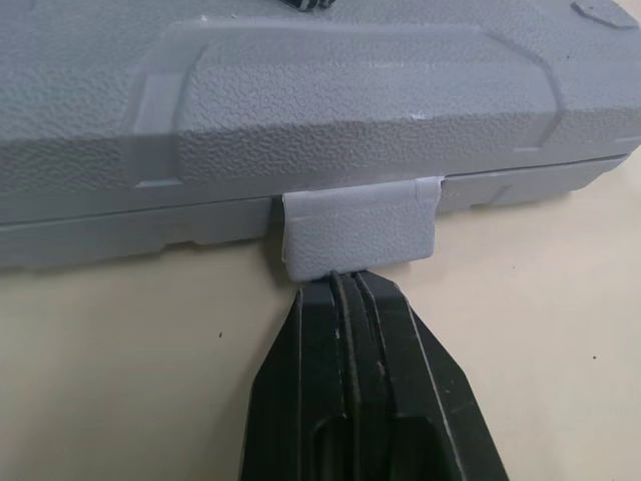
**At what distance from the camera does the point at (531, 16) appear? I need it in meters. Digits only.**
0.097

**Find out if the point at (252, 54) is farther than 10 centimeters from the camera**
no

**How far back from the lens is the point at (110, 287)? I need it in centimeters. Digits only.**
9.4

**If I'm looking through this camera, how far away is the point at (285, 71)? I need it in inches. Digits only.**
2.7

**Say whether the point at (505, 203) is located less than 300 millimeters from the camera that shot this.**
yes

